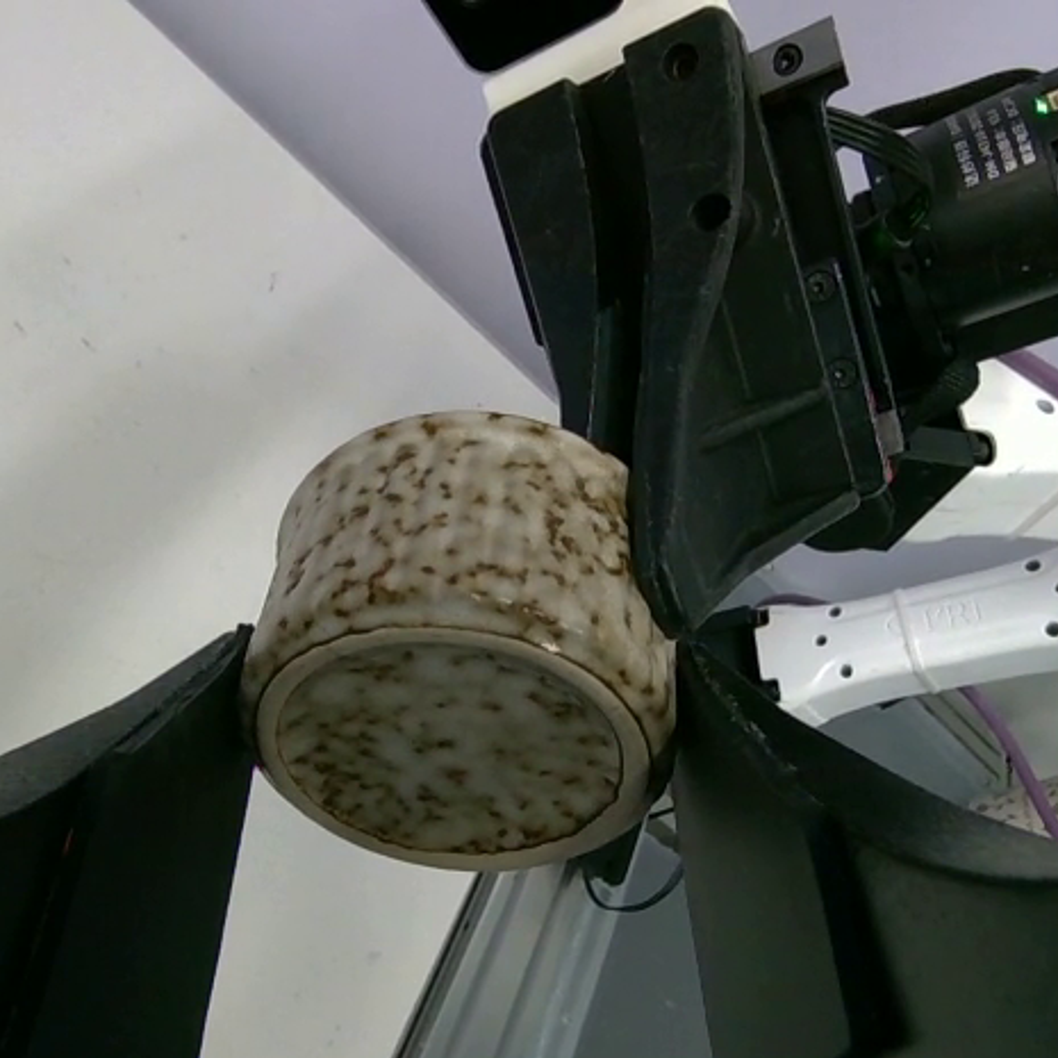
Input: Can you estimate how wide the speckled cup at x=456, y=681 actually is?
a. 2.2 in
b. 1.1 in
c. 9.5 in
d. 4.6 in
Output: a.
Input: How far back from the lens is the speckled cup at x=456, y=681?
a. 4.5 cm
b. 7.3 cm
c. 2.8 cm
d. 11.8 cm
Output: d.
